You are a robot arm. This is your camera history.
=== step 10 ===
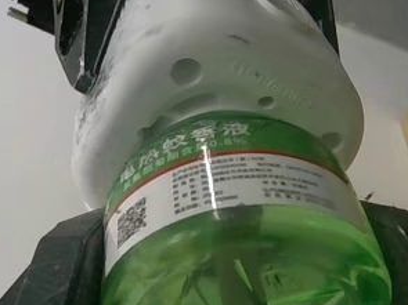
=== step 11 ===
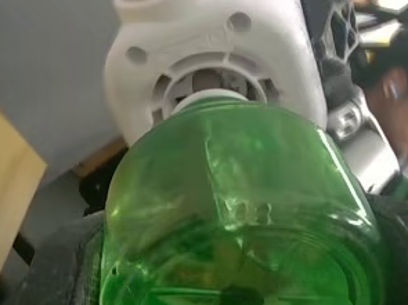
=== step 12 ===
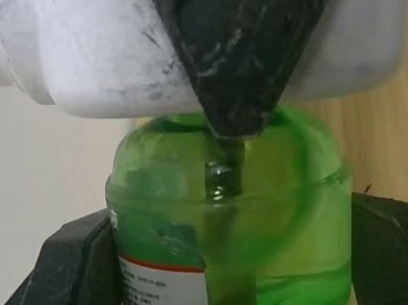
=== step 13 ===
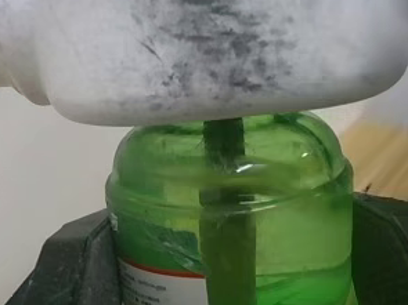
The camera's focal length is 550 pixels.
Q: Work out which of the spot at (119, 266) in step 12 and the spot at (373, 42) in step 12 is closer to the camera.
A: The spot at (373, 42) in step 12, by the look of it.
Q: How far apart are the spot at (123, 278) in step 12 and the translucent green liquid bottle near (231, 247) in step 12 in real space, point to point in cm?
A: That's roughly 2.1 centimetres.
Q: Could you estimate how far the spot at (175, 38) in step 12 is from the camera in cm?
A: I'd say 6.0 centimetres.
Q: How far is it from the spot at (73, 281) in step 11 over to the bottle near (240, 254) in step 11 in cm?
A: Roughly 2.3 centimetres in a straight line.
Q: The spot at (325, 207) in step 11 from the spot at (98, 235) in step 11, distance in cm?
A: It comes to 3.5 centimetres.
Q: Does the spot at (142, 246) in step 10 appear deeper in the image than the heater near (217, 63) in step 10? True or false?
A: False
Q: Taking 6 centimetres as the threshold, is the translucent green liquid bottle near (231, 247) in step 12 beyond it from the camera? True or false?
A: True
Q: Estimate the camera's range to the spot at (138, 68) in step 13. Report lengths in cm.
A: That's 6.3 centimetres.
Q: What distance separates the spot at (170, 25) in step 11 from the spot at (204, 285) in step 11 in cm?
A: Best guess: 7.4 centimetres.
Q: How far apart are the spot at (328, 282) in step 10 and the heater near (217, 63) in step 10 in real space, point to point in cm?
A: Around 4.0 centimetres.
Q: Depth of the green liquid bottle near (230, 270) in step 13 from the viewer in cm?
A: The depth is 8.1 centimetres.
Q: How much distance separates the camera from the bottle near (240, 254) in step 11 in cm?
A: It's about 7.3 centimetres away.
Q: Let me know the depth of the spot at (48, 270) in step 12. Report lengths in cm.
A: Its depth is about 7.6 centimetres.
